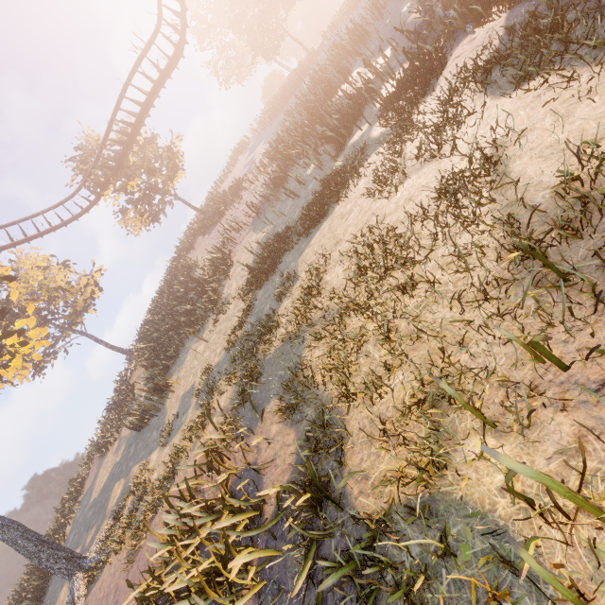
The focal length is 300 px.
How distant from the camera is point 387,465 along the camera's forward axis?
3.77 m

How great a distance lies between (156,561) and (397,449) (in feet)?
23.2

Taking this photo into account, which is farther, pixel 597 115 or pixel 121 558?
pixel 121 558

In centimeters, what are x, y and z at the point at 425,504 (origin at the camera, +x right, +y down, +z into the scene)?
(128, 209, 313)

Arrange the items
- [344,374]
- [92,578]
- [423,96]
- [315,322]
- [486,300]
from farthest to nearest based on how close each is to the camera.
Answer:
[92,578] > [423,96] > [315,322] > [344,374] > [486,300]

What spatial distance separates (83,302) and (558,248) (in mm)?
28100

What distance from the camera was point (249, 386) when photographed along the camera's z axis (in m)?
8.68

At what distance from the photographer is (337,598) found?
11.2 feet

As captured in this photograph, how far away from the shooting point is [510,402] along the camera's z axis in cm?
280

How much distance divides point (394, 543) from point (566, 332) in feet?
8.54

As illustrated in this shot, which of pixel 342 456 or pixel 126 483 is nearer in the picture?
pixel 342 456

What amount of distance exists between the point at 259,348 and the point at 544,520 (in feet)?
25.1

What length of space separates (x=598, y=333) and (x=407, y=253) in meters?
3.05

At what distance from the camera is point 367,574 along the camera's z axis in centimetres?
327

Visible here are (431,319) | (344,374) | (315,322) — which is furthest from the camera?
(315,322)

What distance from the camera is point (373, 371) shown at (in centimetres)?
439

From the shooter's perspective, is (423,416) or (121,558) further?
(121,558)

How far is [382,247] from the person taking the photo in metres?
6.50

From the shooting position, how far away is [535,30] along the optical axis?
5.83 metres

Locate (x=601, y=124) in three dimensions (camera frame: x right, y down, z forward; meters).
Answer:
(3.70, -2.20, 3.74)

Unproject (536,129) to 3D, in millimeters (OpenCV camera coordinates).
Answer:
(3553, -2620, 4594)

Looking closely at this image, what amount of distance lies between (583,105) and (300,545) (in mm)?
7149

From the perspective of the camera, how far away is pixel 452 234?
4.97m
